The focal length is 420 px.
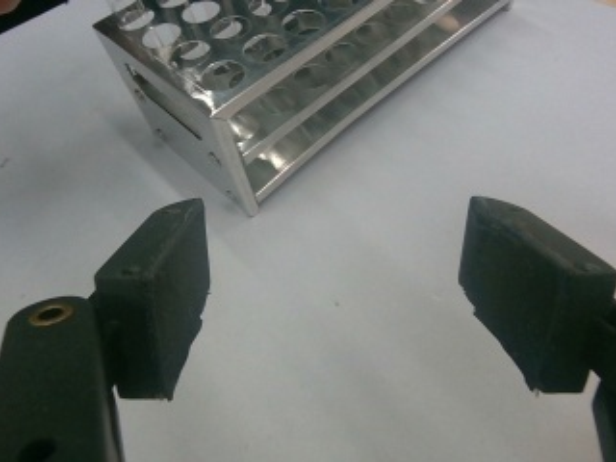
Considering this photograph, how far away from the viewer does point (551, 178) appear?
0.714 feet

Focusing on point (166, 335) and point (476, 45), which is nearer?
point (166, 335)

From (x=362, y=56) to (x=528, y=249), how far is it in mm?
170

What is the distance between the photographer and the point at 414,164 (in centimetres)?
23.2

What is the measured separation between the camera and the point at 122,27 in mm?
202

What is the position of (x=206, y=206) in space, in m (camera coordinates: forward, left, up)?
(0.231, 0.056, 0.013)

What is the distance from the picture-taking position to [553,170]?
0.220m

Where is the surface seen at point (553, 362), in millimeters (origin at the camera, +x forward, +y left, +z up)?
(76, -45, -24)

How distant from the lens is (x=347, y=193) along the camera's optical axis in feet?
0.742

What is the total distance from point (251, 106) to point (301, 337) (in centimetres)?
10.9

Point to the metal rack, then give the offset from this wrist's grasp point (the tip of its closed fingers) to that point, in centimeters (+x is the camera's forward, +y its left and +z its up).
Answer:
(283, 66), offset (6.2, 1.8, 7.5)

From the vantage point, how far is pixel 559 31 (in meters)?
0.277

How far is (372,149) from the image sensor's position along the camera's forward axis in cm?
24.1

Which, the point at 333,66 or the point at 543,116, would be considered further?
the point at 543,116

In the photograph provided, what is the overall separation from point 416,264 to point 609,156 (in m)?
0.123

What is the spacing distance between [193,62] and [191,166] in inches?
3.04

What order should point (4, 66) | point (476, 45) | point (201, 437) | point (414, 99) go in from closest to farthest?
1. point (201, 437)
2. point (414, 99)
3. point (476, 45)
4. point (4, 66)

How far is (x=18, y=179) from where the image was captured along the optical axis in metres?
0.257
